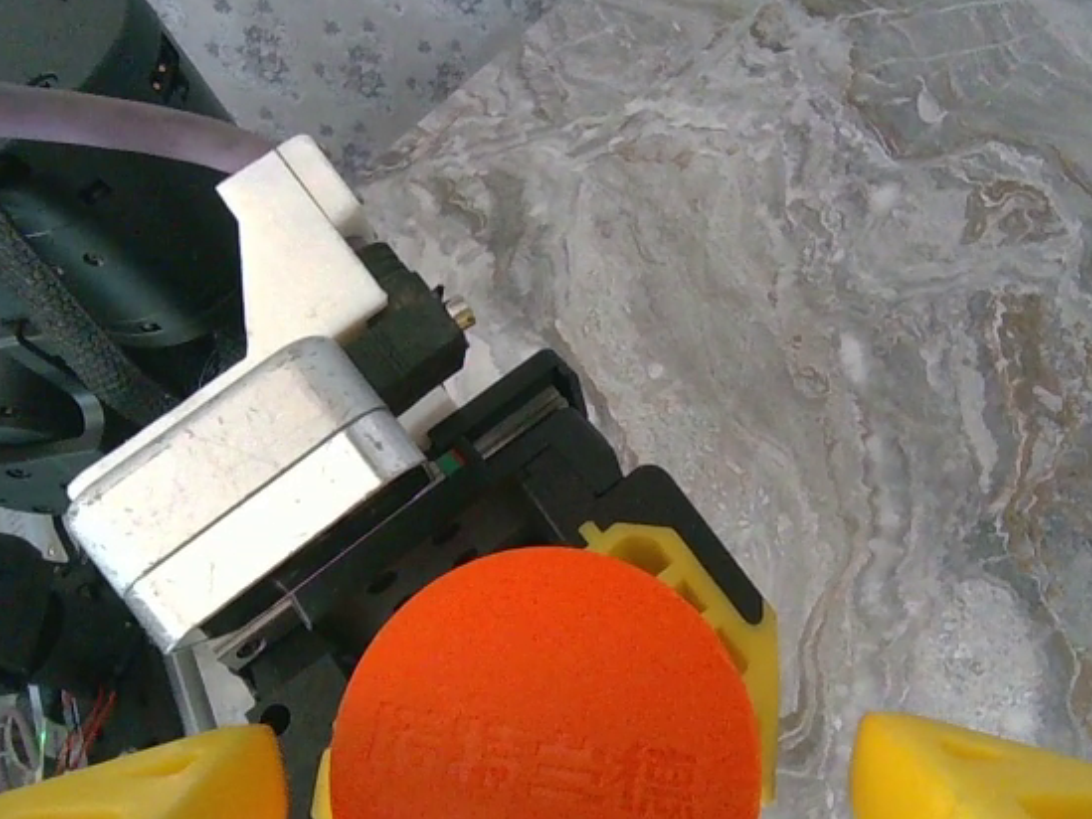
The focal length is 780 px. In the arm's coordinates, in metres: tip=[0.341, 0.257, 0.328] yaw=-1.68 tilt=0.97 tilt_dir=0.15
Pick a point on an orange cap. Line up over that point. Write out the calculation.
Orange cap: at (544, 758)
Where the gripper would land: (566, 755)
Error right in the picture ≈ 0.001 m
Error up in the picture ≈ -0.001 m
Picture right, in the arm's axes = (cos(yaw), sin(yaw)) = (cos(-1.68), sin(-1.68)) = (-0.109, -0.994)
Picture up, in the arm's axes = (-sin(yaw), cos(yaw)) = (0.994, -0.109)
Move = error right × picture right + error up × picture up = 0.001 × (-0.109, -0.994) + (-0.001) × (0.994, -0.109) = (-0.001, -0.001) m
Target = tip + move = (0.341, 0.257) + (-0.001, -0.001) = (0.340, 0.256) m
Distance to move = √((-0.001)² + (-0.001)²) = 0.001 m
Already lined up (within 0.02 m)? 0.001 < 0.02, so yes
